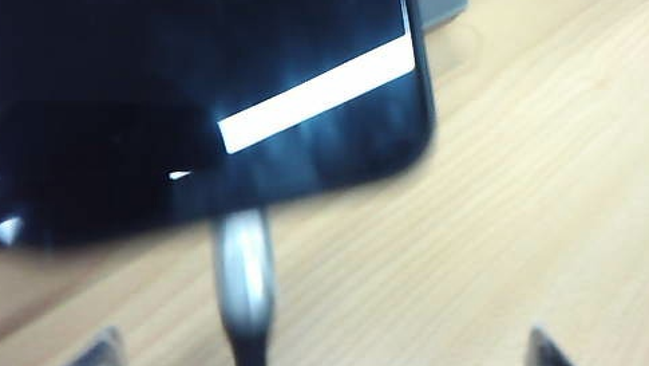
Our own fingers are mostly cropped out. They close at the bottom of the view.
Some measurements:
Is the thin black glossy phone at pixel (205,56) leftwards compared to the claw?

Yes

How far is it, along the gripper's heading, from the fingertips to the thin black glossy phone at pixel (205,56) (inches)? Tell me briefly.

1.0 inches along the approach axis.

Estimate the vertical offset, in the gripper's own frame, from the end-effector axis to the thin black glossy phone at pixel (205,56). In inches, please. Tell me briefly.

A correction of 1.6 inches up.

